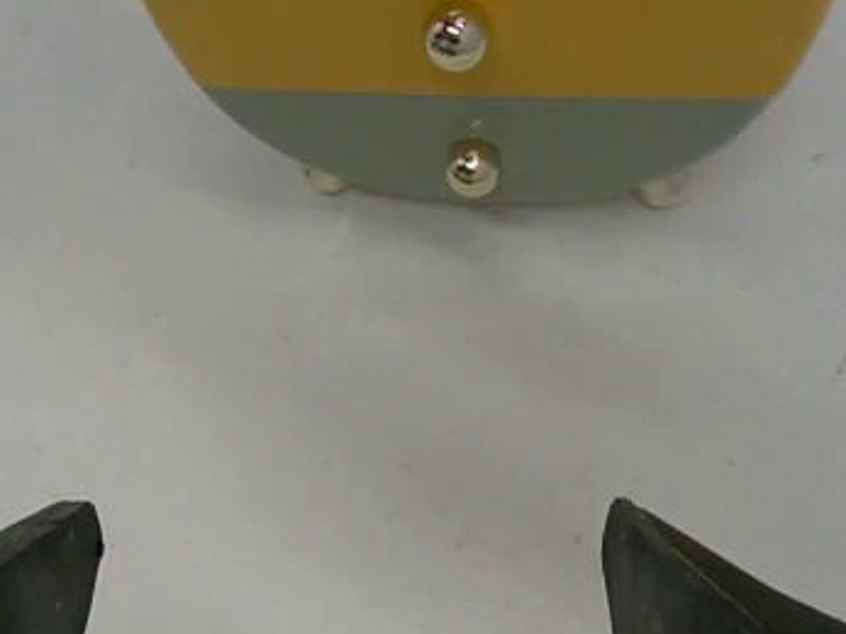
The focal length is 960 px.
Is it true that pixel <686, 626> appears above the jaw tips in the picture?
No
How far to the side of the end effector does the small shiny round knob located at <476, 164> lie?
Right by 3.9 centimeters
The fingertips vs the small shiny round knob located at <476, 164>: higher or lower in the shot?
Lower
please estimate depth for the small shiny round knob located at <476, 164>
Roughly 37.3 centimeters
